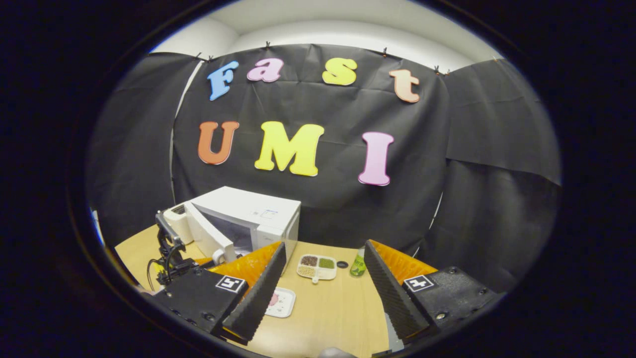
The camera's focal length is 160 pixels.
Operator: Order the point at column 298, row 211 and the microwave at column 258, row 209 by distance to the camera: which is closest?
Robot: The microwave at column 258, row 209
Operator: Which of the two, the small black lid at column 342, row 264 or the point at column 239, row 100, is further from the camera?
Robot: The point at column 239, row 100
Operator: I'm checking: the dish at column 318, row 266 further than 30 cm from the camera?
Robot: Yes
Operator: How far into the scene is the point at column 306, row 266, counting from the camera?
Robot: 58 cm
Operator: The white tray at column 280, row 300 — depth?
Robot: 38 cm
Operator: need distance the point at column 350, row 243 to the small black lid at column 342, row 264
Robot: 27 cm
